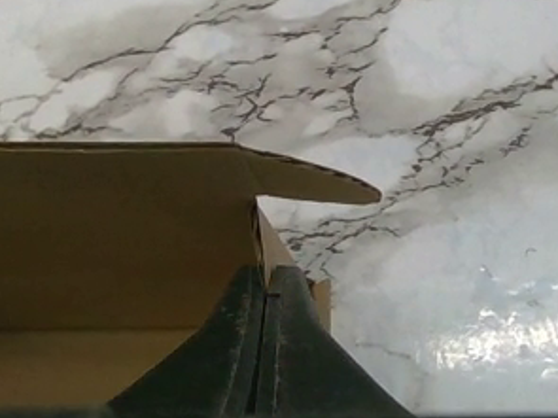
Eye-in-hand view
Tell me how far into the scene the spot at <144, 201> sits, measured from the camera. Roughly is fine. -> 14cm.
Is the spot at <165, 296> nearer than 50cm to the camera or not? Yes or no? -> Yes.
Which is farther out, the spot at <95, 165> or the spot at <260, 6>? -> The spot at <260, 6>.
Please compute the straight-line distance between the spot at <260, 6> and the spot at <95, 165>. Roughly is fine. -> 14cm.
How far do you reckon the spot at <144, 201> is from the spot at <108, 59>? Roughly is fine. -> 13cm.
What depth would a depth sensor at the camera report for the spot at <498, 101>? Roughly is fine. -> 23cm.
Can you tell how far the spot at <108, 59> is from the camera? Roughly is fine. -> 26cm.
